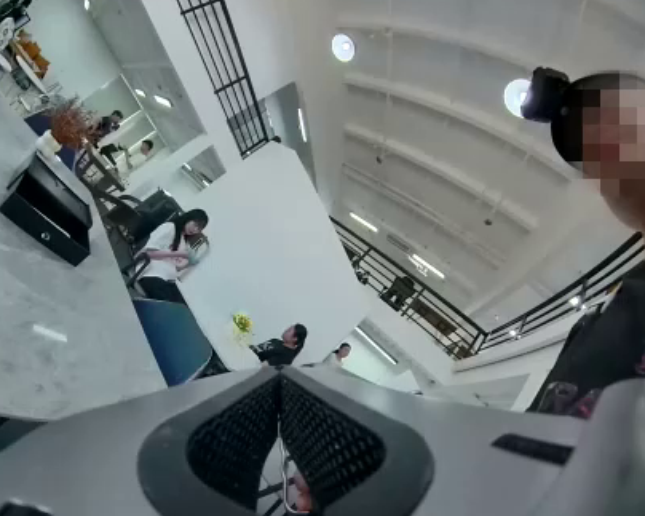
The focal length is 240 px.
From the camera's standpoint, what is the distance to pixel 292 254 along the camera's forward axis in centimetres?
339.2

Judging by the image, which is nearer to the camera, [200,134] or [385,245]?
[200,134]

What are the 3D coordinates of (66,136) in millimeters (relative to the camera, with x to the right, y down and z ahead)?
(-931, -454, 522)

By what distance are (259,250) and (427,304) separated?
3558 millimetres

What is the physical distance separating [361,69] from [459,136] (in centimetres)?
241.8

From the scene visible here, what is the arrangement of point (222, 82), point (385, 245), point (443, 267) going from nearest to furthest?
1. point (222, 82)
2. point (443, 267)
3. point (385, 245)

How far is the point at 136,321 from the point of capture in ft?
1.79

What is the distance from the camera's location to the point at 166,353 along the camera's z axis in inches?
24.70

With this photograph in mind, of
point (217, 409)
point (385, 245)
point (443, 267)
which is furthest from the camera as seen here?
point (385, 245)

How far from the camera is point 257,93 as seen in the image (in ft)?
13.08

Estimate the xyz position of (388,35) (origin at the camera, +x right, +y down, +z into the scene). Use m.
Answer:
(1.428, -4.084, 3.527)

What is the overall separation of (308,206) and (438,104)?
320.4cm

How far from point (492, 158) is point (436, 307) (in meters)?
3.06

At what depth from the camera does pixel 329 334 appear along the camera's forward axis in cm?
291.4

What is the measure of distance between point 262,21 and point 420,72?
9.854ft

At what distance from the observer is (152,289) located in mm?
1454

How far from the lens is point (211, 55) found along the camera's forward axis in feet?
9.64

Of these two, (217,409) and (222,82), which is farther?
(222,82)

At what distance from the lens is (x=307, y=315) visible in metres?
2.98

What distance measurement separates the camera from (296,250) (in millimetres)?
3432

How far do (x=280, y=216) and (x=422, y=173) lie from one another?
11.894ft

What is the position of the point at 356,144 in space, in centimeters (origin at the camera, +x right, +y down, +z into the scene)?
(96.2, -293.2, 597.4)

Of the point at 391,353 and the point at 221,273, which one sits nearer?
the point at 221,273
